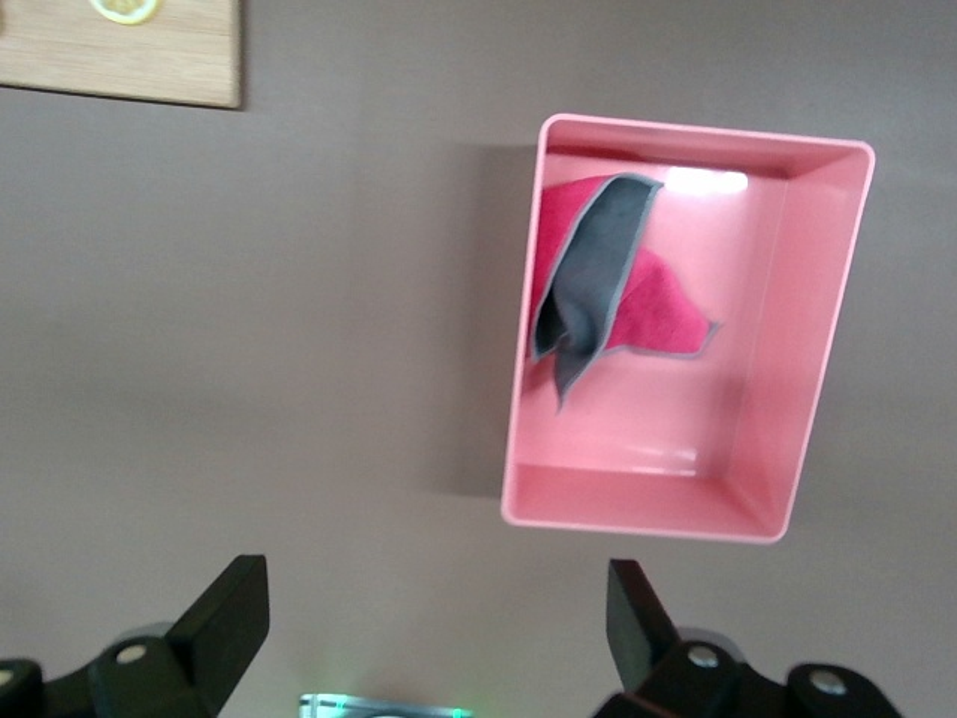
Input: Looking at the picture, what's the actual width of the bin at (658, 516)? Reply in plain English.
Output: Best guess: 24.8 cm.
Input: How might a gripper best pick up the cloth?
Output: Pinch a raised fold
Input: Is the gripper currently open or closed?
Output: Open
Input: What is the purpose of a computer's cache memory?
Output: Cache memory stores frequently used data so that the processor can access it quickly.
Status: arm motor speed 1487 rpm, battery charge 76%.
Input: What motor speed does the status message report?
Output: 1487 rpm
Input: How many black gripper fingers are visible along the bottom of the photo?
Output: Two
